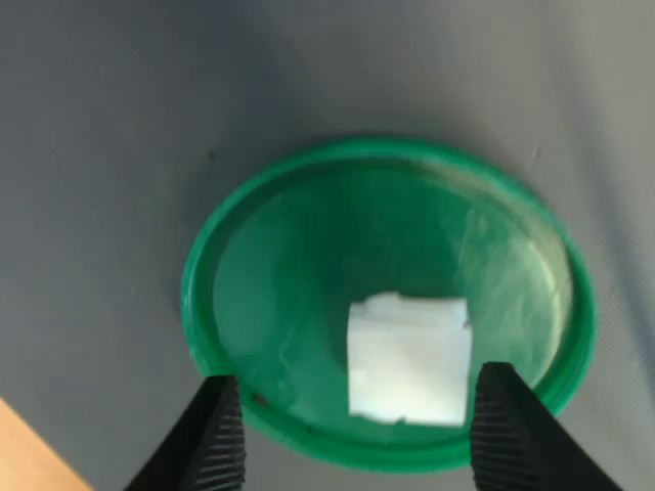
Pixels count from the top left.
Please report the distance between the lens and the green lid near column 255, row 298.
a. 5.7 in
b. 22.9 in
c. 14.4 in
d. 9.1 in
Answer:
a. 5.7 in
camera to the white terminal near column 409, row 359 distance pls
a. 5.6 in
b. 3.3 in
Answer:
a. 5.6 in
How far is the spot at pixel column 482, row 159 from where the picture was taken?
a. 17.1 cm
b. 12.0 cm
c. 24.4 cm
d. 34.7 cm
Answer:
b. 12.0 cm
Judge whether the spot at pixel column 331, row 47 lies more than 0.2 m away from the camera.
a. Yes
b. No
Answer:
b. No
